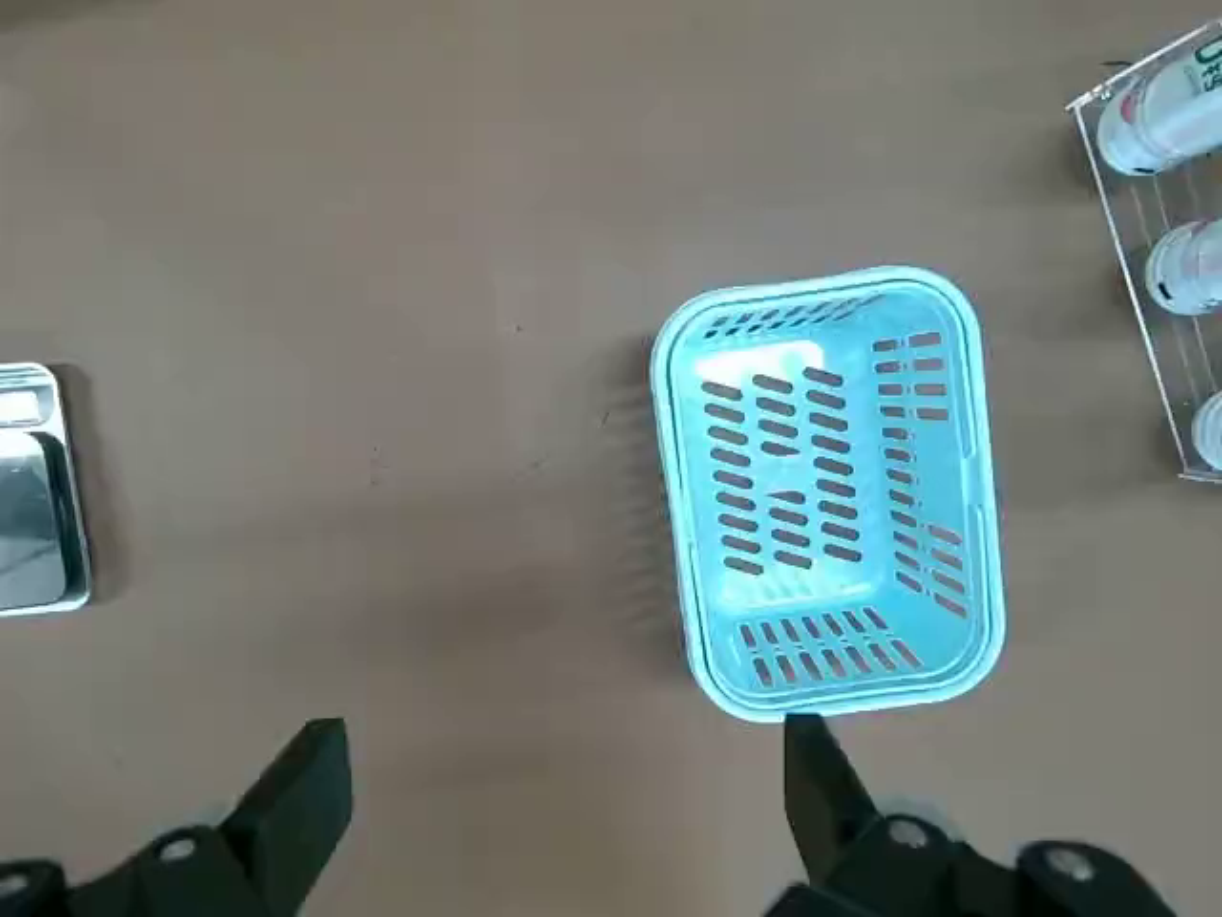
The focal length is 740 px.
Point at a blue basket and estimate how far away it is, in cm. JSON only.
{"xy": [821, 402], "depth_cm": 58.7}
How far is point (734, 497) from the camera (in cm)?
59.6
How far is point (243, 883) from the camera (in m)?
0.100
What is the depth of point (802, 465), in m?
0.592
